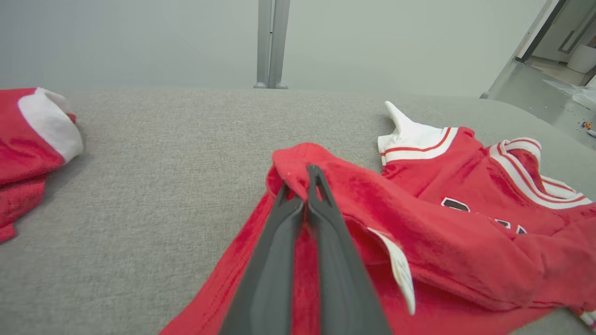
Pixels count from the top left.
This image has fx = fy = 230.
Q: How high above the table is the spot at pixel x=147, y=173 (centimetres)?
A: 0.0
